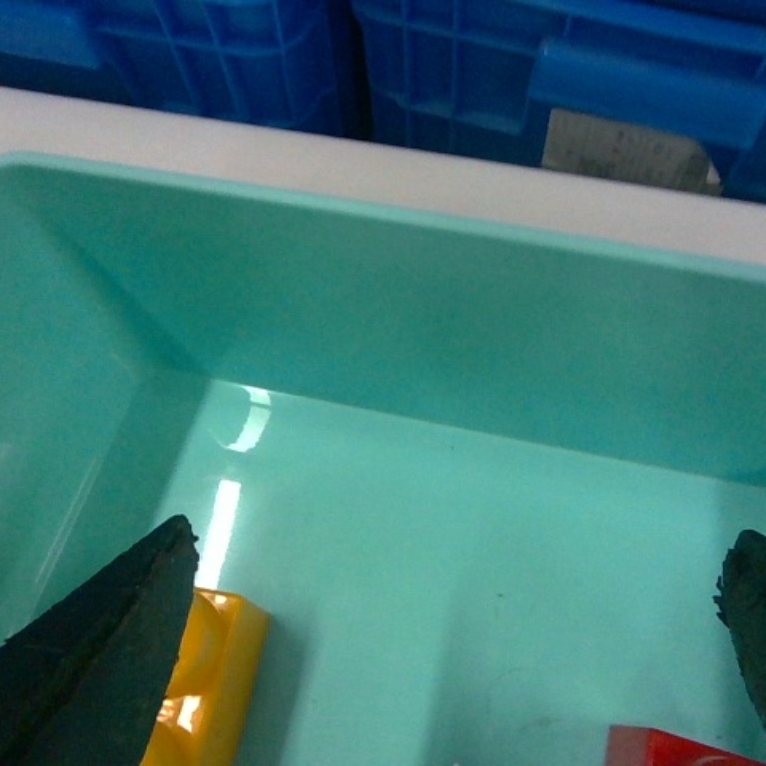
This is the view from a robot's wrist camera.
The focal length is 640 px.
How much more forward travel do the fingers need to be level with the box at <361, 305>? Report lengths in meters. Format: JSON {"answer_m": 0.095}
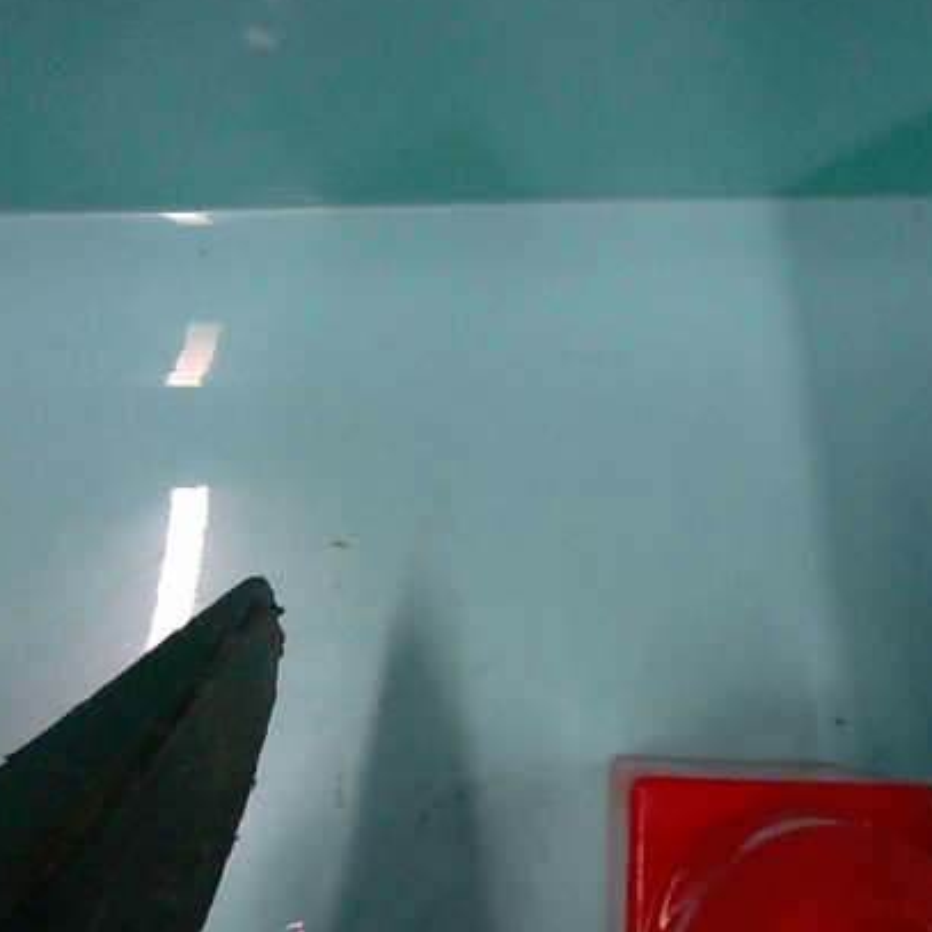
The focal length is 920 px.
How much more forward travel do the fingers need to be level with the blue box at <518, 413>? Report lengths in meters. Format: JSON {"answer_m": 0.041}
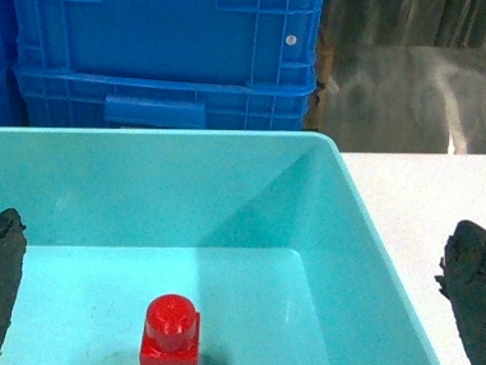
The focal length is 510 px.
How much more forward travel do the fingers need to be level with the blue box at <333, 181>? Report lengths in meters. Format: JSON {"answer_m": 0.180}
